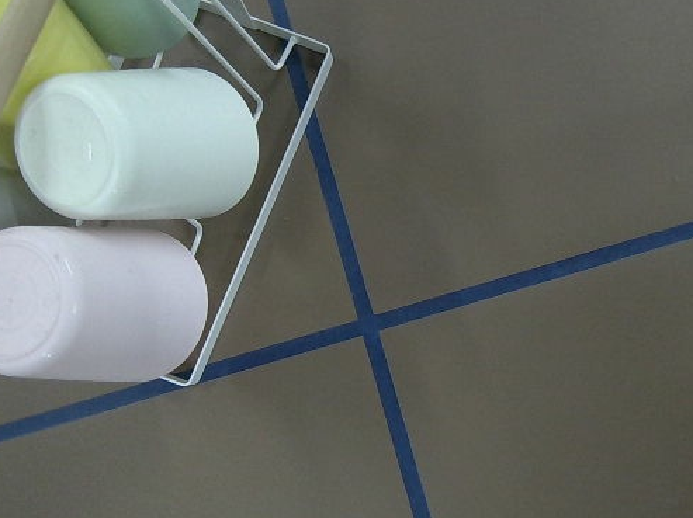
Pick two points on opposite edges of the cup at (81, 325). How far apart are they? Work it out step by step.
Physical span ≈ 6.2 cm
Opposite edges: (80, 379), (84, 229)
Apparent span = √((84 − 80)² + (379 − 229)²) = 150 px
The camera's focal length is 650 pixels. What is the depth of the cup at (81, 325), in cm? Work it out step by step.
Distance = focal length × physical span ÷ apparent span = 650 × 6.2 ÷ 150 = 26.9 cm
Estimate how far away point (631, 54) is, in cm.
41.5
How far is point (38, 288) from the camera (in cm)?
24.7
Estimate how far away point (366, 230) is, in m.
0.409
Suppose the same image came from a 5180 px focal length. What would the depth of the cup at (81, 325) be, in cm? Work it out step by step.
Distance = focal length × physical span ÷ apparent span = 5180 × 6.2 ÷ 150 = 214.1 cm
